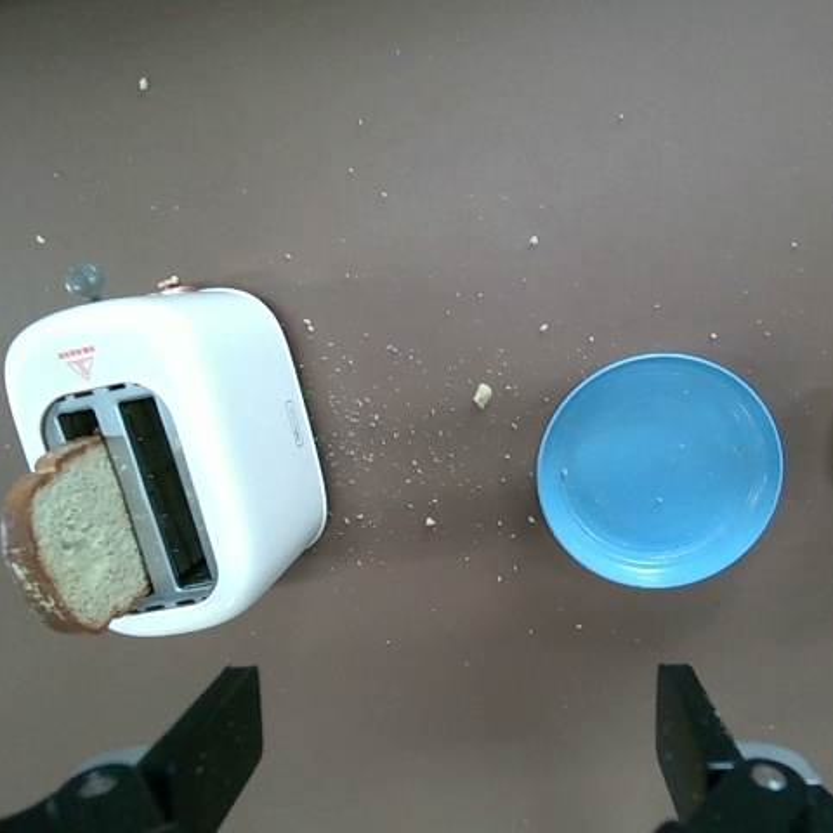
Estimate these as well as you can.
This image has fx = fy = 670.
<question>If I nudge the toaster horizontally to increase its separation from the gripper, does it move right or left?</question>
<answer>left</answer>
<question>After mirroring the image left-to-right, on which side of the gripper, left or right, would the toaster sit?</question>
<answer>right</answer>
